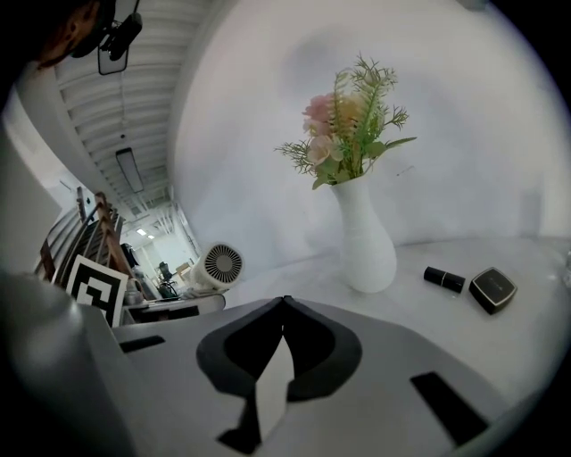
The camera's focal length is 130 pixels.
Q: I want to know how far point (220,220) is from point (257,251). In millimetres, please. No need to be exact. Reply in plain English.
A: The straight-line distance between point (220,220) and point (257,251) is 417 millimeters.
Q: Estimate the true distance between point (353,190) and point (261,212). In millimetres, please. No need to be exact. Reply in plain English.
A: Going straight from point (353,190) to point (261,212) covers 474 millimeters.
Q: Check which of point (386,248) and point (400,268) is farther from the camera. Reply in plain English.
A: Of the two, point (386,248) and point (400,268), the farther is point (400,268).
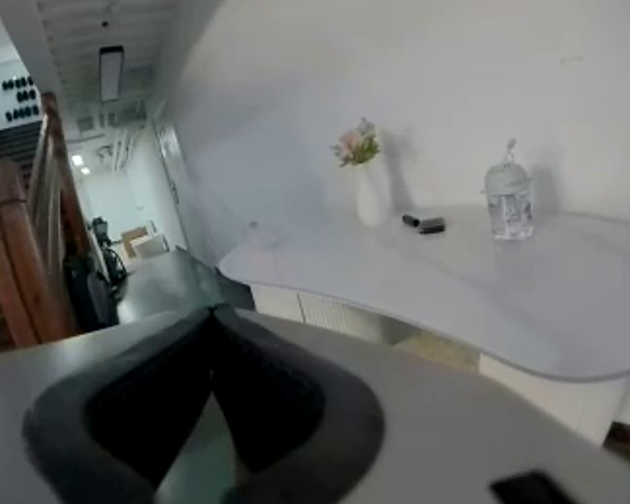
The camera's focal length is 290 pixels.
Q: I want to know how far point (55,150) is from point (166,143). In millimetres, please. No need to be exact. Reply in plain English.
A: The straight-line distance between point (55,150) and point (166,143) is 1448 millimeters.
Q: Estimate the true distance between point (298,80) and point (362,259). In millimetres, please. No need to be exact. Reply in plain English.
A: Going straight from point (298,80) to point (362,259) covers 853 millimeters.
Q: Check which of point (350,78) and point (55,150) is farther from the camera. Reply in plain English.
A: Of the two, point (350,78) and point (55,150), the farther is point (55,150).
